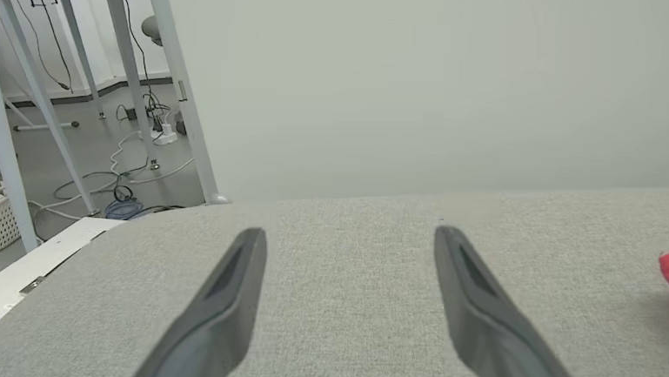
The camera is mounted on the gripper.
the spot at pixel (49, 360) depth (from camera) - 29 cm
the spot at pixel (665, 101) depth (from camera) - 60 cm
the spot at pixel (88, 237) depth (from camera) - 85 cm
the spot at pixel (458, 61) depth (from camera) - 61 cm
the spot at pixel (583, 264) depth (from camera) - 31 cm
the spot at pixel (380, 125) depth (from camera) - 67 cm
